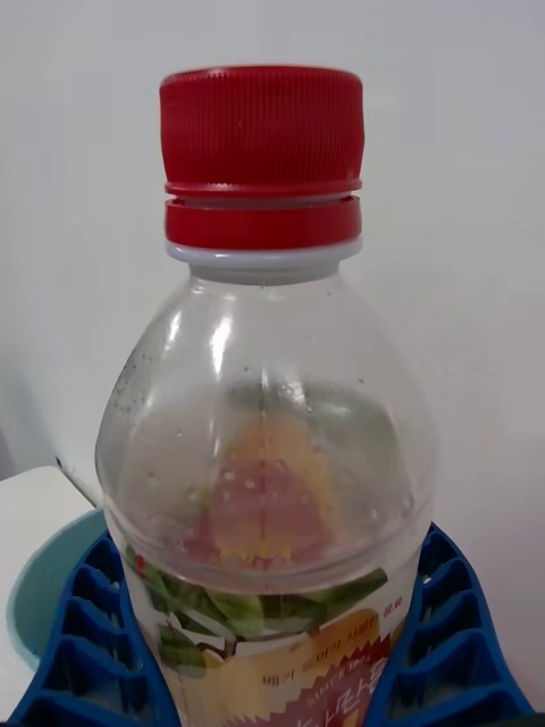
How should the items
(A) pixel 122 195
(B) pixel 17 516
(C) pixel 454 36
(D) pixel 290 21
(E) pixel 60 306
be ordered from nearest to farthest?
(C) pixel 454 36 → (D) pixel 290 21 → (A) pixel 122 195 → (E) pixel 60 306 → (B) pixel 17 516

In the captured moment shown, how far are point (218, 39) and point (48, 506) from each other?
0.720 m

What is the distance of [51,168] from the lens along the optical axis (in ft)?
1.659

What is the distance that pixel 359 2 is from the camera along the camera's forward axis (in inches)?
7.78

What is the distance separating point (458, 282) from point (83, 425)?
1.972 feet

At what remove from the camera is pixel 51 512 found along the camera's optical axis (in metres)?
0.720

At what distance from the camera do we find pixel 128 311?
0.450 m

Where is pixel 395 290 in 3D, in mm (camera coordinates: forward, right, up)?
(220, 63, 38)

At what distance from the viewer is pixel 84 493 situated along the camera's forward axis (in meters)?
0.760

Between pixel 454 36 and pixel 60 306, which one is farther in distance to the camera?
pixel 60 306

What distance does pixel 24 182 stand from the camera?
58.3 centimetres

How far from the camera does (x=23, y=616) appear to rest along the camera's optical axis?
280mm

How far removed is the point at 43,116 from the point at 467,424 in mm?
535

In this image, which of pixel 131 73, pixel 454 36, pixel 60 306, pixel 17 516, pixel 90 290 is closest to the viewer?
pixel 454 36

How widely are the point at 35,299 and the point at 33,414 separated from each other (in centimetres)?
28.7

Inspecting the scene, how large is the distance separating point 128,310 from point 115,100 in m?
0.185

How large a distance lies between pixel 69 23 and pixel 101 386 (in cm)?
37.4

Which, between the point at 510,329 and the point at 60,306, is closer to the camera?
the point at 510,329

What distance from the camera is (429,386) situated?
8.57 inches

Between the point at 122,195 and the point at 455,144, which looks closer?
the point at 455,144

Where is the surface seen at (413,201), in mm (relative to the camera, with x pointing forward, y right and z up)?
(202, 66, 75)

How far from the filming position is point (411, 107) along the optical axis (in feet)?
0.629

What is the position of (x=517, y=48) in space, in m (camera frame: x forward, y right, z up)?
(0.159, 0.090, 0.115)
